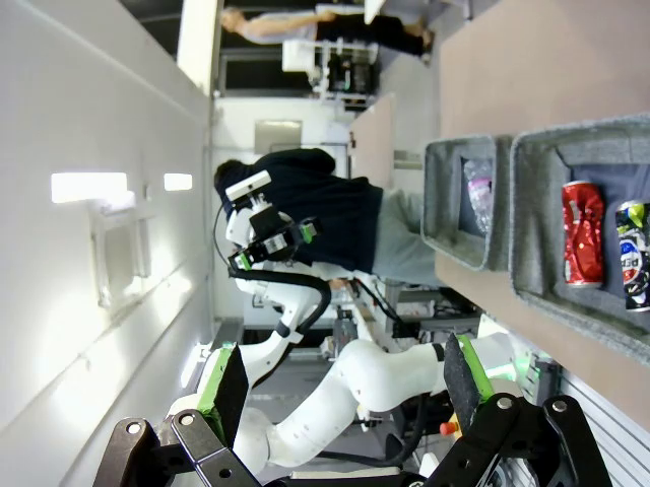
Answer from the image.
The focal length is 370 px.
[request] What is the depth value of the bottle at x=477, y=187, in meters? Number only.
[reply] 0.62
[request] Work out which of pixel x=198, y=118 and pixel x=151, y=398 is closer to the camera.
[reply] pixel x=151, y=398
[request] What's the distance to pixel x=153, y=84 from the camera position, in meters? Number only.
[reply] 3.30
